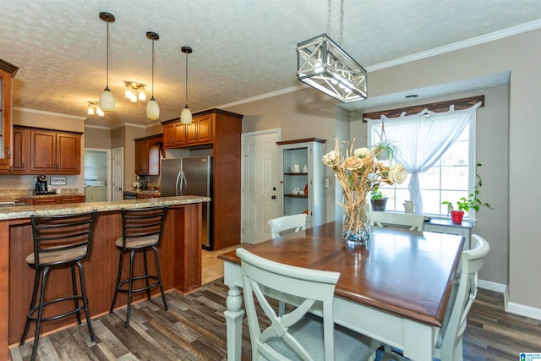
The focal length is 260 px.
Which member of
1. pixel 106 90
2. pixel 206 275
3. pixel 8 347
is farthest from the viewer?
pixel 206 275

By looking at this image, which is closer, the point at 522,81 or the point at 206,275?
the point at 522,81

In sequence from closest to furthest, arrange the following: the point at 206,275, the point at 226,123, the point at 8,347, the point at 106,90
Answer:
the point at 8,347 → the point at 106,90 → the point at 206,275 → the point at 226,123

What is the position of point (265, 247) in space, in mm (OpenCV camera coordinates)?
(-28, 405, 1563)

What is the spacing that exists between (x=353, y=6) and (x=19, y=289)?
3.47m

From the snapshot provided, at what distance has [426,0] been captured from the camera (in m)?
2.07

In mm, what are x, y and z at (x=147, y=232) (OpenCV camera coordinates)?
(-1215, 510, 2545)

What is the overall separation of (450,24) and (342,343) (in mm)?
2832

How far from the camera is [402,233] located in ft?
6.44

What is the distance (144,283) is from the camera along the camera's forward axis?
8.72 ft

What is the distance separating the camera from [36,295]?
6.37 feet

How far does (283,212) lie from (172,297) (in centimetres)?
189

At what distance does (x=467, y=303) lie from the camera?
4.00 ft

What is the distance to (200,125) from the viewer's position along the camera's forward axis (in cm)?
464

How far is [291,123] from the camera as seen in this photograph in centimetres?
412

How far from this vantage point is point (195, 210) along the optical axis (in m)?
2.89

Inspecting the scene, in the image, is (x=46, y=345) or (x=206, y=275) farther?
(x=206, y=275)

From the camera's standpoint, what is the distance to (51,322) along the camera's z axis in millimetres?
2088

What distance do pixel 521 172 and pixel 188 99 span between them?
187 inches

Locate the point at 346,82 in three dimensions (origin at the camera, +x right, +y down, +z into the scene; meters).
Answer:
(0.51, -0.66, 1.73)

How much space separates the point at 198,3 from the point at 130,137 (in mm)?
5662

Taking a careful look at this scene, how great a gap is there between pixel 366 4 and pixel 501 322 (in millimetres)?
2970

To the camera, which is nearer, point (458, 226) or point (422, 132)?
point (458, 226)
